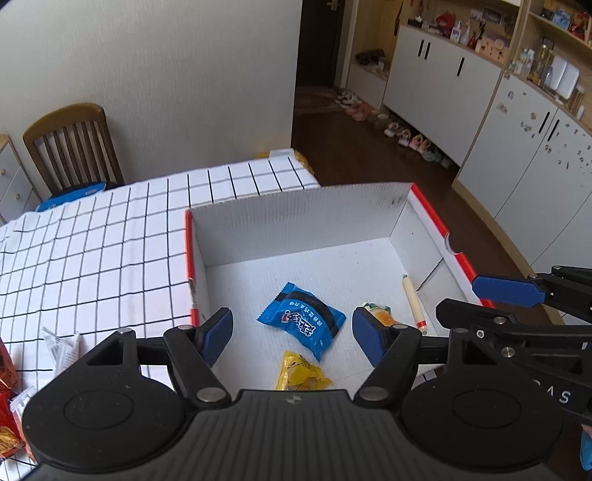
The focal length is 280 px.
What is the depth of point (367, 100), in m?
2.14
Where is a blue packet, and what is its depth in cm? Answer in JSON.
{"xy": [302, 325], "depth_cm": 25.4}
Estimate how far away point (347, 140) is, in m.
1.85
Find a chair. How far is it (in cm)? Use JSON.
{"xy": [72, 146], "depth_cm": 73.5}
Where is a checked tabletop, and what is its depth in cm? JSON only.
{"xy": [93, 251], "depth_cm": 32.2}
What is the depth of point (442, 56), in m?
1.25
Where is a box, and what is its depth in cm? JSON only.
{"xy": [296, 207], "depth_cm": 28.6}
